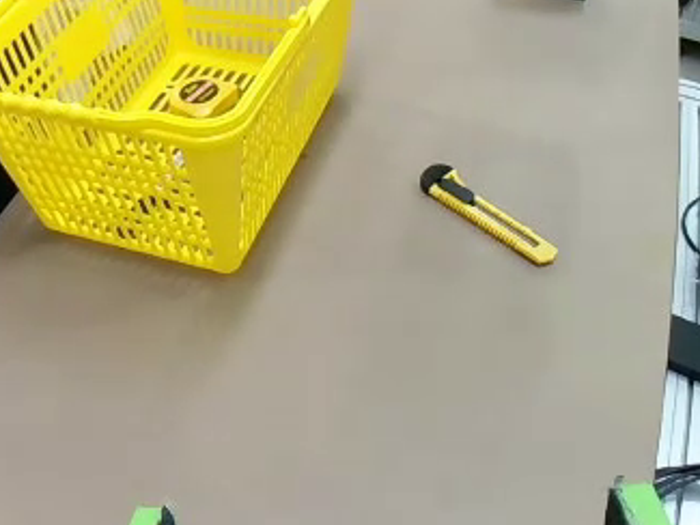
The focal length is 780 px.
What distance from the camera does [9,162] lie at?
1.850 ft

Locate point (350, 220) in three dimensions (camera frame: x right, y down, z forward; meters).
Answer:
(0.000, -0.036, 0.670)

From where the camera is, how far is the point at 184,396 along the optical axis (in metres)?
0.56

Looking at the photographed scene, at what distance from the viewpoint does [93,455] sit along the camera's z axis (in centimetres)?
52.4

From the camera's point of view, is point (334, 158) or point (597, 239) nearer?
point (597, 239)

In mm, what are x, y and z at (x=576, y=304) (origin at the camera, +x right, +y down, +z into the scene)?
(184, 34, 615)

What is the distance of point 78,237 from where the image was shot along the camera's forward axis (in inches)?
25.66

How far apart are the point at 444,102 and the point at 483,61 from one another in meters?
0.09

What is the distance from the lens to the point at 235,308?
2.001 feet

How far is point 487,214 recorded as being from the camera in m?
0.66

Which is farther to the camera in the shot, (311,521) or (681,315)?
(681,315)

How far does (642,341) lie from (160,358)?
37.9cm

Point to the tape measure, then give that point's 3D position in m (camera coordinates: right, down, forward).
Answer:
(199,93), at (-0.154, -0.172, 0.772)

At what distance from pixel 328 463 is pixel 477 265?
0.22m

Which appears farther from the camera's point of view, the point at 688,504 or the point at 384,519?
the point at 688,504

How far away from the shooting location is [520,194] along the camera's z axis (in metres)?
0.70

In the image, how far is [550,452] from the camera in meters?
0.53

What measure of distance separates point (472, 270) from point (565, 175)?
156 mm
